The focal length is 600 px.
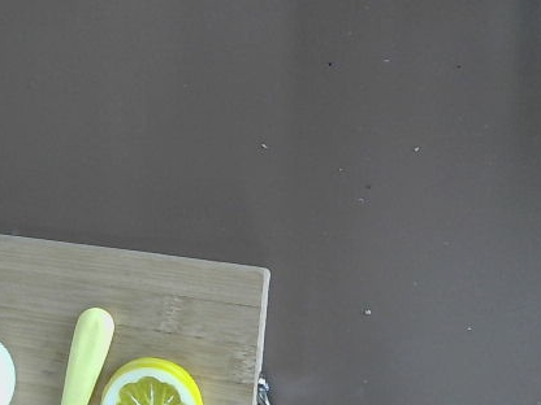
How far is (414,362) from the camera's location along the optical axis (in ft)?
1.126

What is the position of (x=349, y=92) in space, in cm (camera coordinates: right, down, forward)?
(4.4, -6.2, 34.2)

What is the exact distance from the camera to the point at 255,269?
34.1cm

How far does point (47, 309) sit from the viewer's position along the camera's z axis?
1.170 feet

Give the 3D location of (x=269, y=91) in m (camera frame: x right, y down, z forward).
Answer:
(0.000, -0.065, 0.348)

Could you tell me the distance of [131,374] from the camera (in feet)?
1.093

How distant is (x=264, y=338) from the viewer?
355mm

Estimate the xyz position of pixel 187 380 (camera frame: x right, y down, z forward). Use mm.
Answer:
(-46, 100, 338)

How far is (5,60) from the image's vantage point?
14.64 inches

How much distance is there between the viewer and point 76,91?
366 millimetres

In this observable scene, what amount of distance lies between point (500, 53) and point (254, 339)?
20.7 centimetres

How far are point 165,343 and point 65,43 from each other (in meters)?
0.192

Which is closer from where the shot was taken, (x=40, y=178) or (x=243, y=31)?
(x=243, y=31)

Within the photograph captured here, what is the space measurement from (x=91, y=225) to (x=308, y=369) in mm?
157

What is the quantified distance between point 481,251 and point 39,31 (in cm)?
29.3

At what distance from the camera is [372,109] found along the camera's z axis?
0.340m

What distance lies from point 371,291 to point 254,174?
9.5cm

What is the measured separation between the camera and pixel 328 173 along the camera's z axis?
13.60 inches

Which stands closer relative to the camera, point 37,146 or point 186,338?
point 186,338

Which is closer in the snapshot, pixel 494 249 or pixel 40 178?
pixel 494 249
